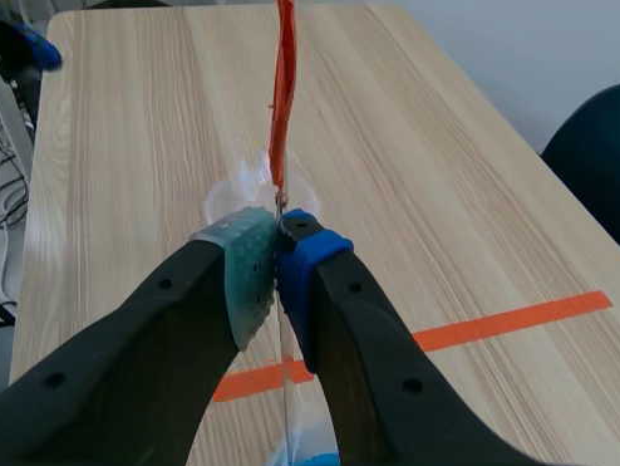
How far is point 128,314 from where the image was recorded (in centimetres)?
8.0

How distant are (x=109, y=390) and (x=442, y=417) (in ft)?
0.144

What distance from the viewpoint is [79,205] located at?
1.657 ft

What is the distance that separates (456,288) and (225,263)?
1.345 ft

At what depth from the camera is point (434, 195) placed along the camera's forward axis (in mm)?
562

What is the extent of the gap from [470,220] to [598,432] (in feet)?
0.775

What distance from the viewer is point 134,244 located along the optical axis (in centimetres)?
47.9

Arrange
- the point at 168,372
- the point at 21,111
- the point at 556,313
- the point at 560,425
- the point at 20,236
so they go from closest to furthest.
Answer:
1. the point at 168,372
2. the point at 560,425
3. the point at 556,313
4. the point at 21,111
5. the point at 20,236

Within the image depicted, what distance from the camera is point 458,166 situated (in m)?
0.601

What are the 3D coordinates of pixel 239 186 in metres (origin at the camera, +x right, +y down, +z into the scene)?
(-0.078, -0.051, 0.543)

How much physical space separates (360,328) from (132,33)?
78.6 centimetres

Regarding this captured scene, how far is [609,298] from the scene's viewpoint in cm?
48.4

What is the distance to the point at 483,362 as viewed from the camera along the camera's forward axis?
42.7 cm

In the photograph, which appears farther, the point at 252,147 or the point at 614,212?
the point at 614,212

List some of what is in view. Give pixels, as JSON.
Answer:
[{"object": "orange strip", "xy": [281, 58]}]

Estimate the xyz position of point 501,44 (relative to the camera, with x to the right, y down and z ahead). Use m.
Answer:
(0.414, -0.407, 1.034)

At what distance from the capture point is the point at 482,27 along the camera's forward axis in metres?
1.033

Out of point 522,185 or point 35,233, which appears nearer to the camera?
point 35,233
